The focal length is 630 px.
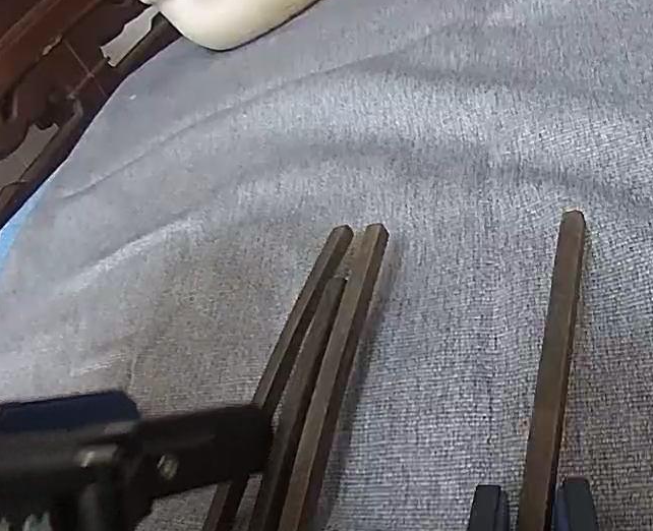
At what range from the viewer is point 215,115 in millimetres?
376

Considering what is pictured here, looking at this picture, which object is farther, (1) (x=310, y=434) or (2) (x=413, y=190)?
(2) (x=413, y=190)

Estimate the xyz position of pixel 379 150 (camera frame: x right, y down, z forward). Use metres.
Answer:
(0.019, -0.045, 0.243)

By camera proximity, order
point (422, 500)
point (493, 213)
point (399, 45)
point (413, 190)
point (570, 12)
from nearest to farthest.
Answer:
point (422, 500)
point (493, 213)
point (413, 190)
point (570, 12)
point (399, 45)

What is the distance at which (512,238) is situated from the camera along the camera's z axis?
0.173 metres

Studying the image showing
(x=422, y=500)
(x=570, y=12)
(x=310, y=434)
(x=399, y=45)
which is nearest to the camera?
(x=422, y=500)

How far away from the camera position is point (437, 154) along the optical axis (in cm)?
22.0

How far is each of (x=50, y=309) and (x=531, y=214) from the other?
0.916 ft

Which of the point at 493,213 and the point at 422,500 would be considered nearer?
the point at 422,500

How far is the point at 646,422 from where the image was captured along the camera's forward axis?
0.116m

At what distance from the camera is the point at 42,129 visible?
0.571m

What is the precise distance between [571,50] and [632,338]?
0.466ft

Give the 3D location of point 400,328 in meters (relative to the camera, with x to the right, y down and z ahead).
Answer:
(0.021, 0.018, 0.175)

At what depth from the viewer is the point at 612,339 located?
0.134m

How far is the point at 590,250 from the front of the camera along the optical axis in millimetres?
155

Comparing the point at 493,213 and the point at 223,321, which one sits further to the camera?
the point at 223,321

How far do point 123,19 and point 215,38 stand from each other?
242 mm

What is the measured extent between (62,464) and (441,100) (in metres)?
0.197

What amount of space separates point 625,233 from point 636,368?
4.3 cm

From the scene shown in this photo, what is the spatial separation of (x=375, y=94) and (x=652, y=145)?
139 mm

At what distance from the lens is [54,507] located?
0.312 feet

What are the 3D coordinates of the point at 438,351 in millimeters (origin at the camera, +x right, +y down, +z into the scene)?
(29, 23, 161)

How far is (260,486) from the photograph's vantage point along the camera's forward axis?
6.23 inches
